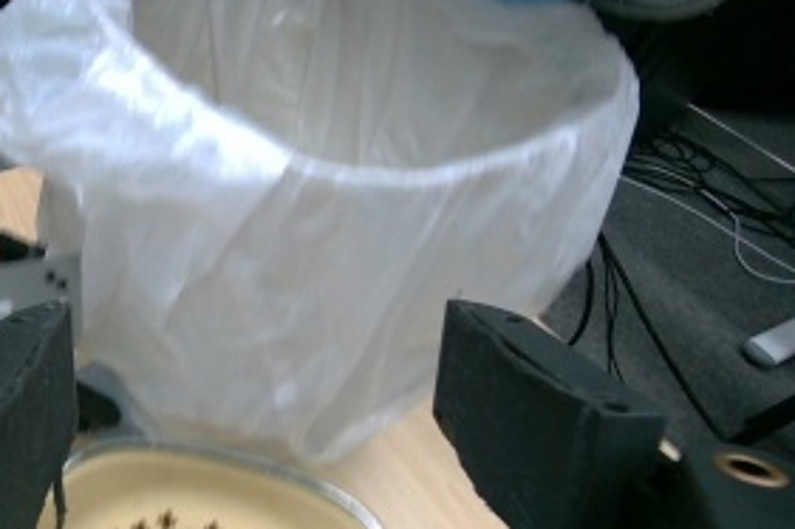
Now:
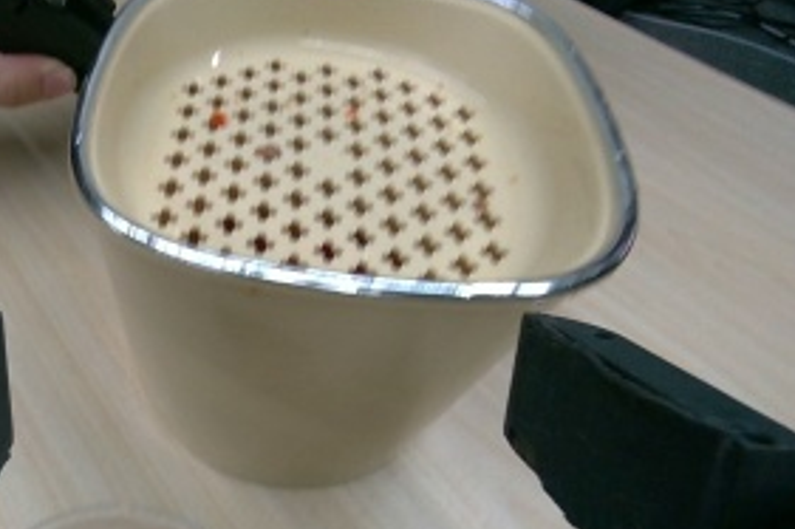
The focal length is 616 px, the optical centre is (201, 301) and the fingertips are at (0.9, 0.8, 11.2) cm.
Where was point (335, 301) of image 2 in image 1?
out of view
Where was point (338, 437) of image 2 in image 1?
out of view
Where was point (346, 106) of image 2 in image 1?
out of view
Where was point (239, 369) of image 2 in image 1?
out of view
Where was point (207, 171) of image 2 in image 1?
out of view
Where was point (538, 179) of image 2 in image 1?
out of view
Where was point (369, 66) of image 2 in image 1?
out of view
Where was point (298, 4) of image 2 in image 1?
[189, 472]
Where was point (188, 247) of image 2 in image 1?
out of view
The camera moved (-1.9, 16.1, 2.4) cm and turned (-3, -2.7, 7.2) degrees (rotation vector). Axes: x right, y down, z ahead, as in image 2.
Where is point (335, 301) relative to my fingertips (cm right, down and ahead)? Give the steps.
Match in image 1: out of view, so can't triangulate
Depth by eye ≈ 13.4 cm
Right of the camera = (x - centre x) × depth / focal length = (335 - 201) × 13.4 / 616 = 2.9 cm
Down from the camera = (y - centre y) × depth / focal length = (301 - 301) × 13.4 / 616 = 0.0 cm
Offset = (right, down, depth) - fingertips = (2.9, 0.0, 13.4) - (0.9, 0.8, 11.2) = (2.0, -0.8, 2.2) cm
Is that point where the fingertips would close? no
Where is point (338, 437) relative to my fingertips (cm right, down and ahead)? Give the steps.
Match in image 1: out of view, so can't triangulate
Depth by eye ≈ 19.3 cm
Right of the camera = (x - centre x) × depth / focal length = (338 - 201) × 19.3 / 616 = 4.3 cm
Down from the camera = (y - centre y) × depth / focal length = (437 - 301) × 19.3 / 616 = 4.3 cm
Offset = (right, down, depth) - fingertips = (4.3, 4.3, 19.3) - (0.9, 0.8, 11.2) = (3.4, 3.5, 8.1) cm
Is that point where the fingertips would close? no
